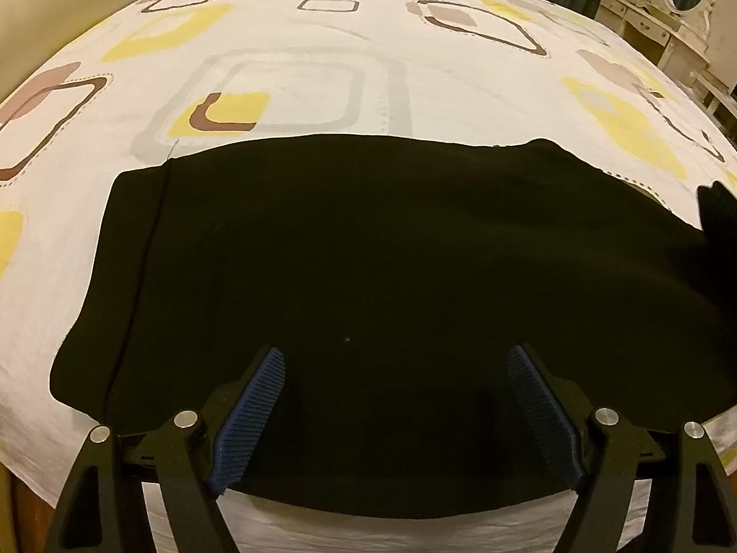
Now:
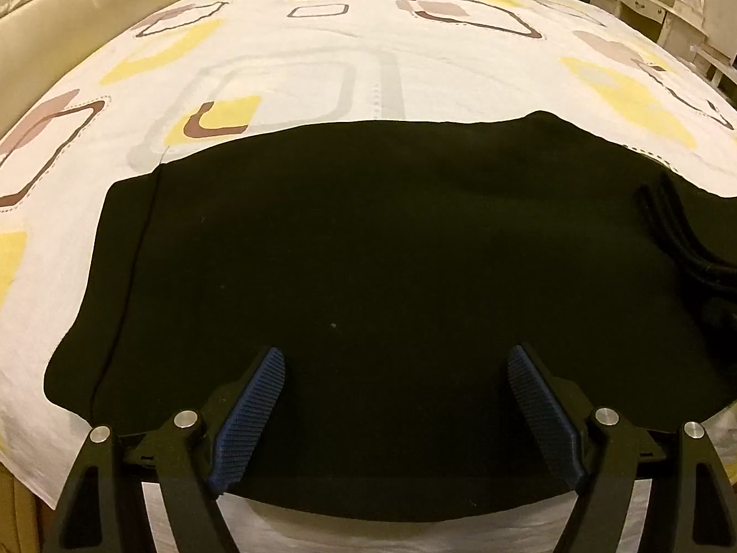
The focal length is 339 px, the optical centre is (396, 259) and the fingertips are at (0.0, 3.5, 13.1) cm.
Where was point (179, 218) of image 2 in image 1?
[190, 220]
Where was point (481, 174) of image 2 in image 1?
[484, 200]
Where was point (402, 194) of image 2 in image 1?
[410, 216]
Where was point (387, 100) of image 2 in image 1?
[394, 112]
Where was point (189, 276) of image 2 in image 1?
[202, 281]
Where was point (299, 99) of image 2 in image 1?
[307, 102]
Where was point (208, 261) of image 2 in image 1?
[222, 267]
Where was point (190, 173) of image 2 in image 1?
[200, 172]
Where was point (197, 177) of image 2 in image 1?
[207, 178]
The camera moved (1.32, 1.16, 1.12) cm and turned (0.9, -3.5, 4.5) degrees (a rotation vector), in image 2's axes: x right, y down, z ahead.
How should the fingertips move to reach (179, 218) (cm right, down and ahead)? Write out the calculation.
In image 1: (190, 220)
Lens distortion: too large to triangulate
Depth ~ 15.4 cm
Right of the camera ~ -11.7 cm
Down from the camera ~ -2.2 cm
Offset = (right, down, depth) - fingertips = (-11.7, -2.2, 15.4) - (0.0, 3.5, 13.1) = (-11.7, -5.7, 2.3) cm
Between the fingers? no
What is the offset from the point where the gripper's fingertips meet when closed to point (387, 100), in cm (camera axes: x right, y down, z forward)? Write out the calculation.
In image 1: (394, 112)
Lens distortion: too large to triangulate
Depth ~ 27.3 cm
Right of the camera ~ -0.8 cm
Down from the camera ~ -13.9 cm
Offset = (right, down, depth) - fingertips = (-0.8, -13.9, 27.3) - (0.0, 3.5, 13.1) = (-0.8, -17.4, 14.2) cm
Between the fingers? no
